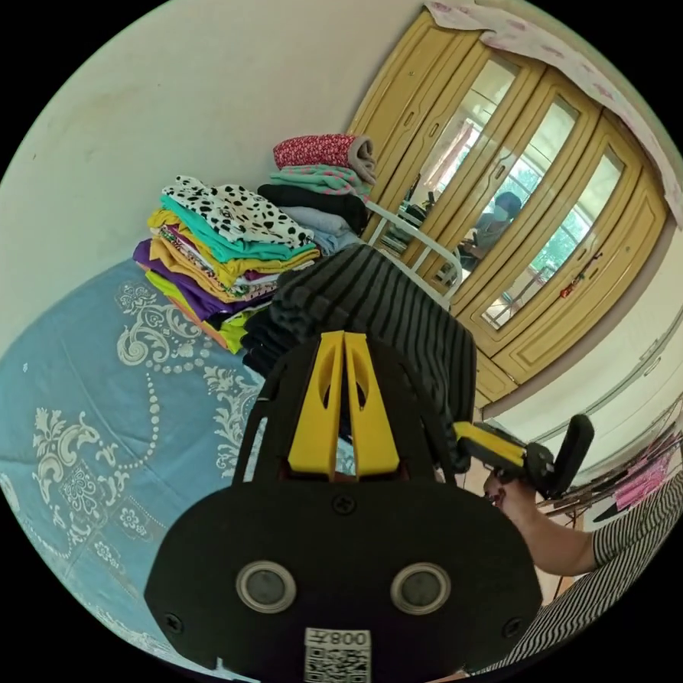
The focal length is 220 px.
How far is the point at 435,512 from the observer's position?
44 millimetres

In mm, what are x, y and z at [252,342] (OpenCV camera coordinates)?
(-211, 1, 483)

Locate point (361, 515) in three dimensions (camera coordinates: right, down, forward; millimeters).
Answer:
(5, 45, 45)

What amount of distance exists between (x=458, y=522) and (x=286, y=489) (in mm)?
49

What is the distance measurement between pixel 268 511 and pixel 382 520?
0.030 meters

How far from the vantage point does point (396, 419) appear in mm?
76

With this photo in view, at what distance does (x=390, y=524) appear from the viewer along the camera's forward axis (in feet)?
0.139

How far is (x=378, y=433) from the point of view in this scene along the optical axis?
0.235 ft

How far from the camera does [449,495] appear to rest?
4.7 cm

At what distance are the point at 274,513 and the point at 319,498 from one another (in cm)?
1.3

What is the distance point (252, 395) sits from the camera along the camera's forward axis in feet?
1.851

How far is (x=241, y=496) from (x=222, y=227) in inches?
23.11

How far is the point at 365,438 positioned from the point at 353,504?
0.082 feet

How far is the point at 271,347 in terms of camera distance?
44.9 cm

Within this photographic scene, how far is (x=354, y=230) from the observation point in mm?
1044

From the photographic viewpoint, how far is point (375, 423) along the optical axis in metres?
0.075

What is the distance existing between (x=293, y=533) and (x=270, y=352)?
444 mm

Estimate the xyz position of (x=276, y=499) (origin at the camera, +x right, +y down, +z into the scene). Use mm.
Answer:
(-18, 43, 48)
